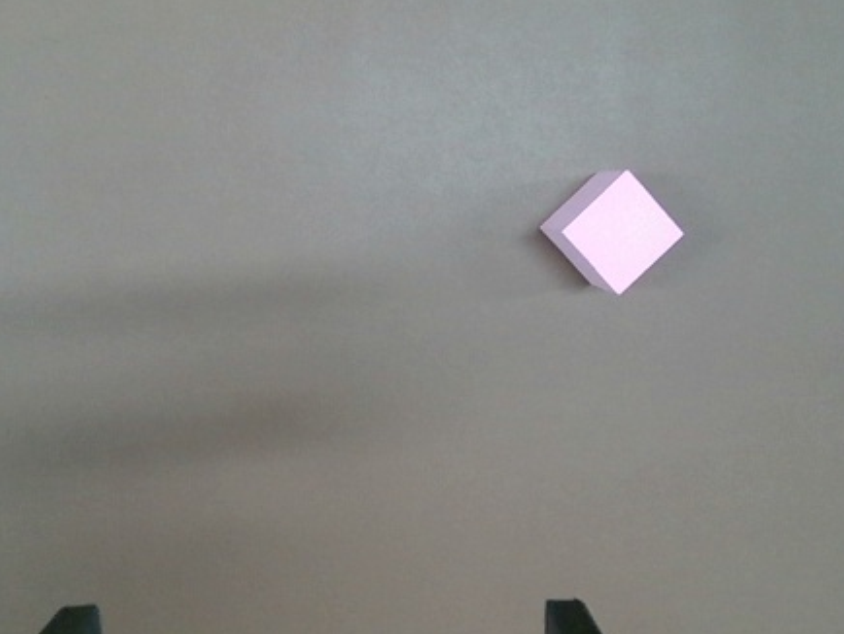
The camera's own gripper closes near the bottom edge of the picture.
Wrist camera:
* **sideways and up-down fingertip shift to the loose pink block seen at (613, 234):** Right 172 mm, then up 89 mm.
